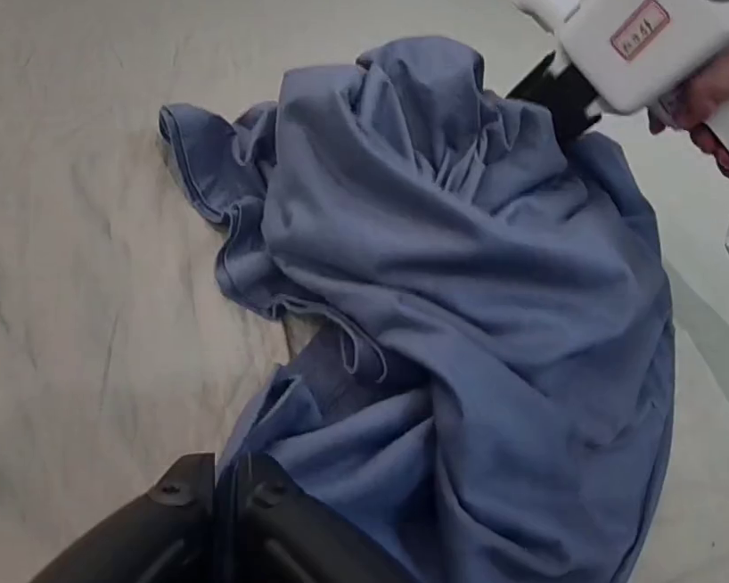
> What's the distance to pixel (x=230, y=419) from the camera position?
20 centimeters
> For pixel (x=227, y=324) and pixel (x=311, y=554), which is farther from the camera?
pixel (x=227, y=324)
> Give an estimate of the distance between pixel (x=230, y=419) and pixel (x=2, y=201).
18 centimeters
> Estimate the distance between the camera and pixel (x=4, y=464).
16 centimeters
